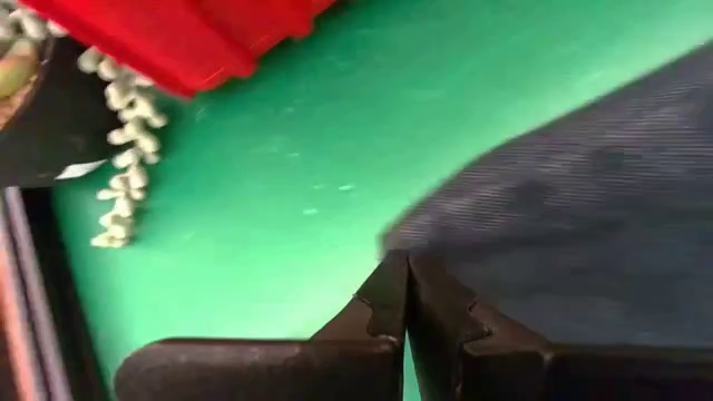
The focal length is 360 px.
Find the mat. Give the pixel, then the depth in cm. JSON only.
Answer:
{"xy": [290, 178], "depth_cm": 16.5}

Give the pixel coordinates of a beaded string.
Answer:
(123,145)

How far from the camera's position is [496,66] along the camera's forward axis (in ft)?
0.482

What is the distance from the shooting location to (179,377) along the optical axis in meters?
0.036

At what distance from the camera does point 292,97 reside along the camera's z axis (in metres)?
0.173

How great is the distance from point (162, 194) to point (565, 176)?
0.183 meters

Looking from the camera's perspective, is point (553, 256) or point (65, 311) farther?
point (65, 311)

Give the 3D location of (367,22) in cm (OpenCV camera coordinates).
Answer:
(0.3, -8.6, 16.9)

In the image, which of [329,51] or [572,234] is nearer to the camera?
[572,234]

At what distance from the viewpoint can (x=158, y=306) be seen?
0.171 meters

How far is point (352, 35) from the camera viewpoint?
170 mm

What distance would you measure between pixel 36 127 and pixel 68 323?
0.094 metres

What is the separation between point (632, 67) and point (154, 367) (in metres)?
0.169

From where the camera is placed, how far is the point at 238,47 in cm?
15.3

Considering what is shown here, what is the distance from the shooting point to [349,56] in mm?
169

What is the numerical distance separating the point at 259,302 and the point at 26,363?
0.116m

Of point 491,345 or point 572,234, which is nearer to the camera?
point 491,345

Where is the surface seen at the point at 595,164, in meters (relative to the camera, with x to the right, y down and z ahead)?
(0.079, -0.014, 0.120)

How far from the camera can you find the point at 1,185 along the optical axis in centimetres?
16.4
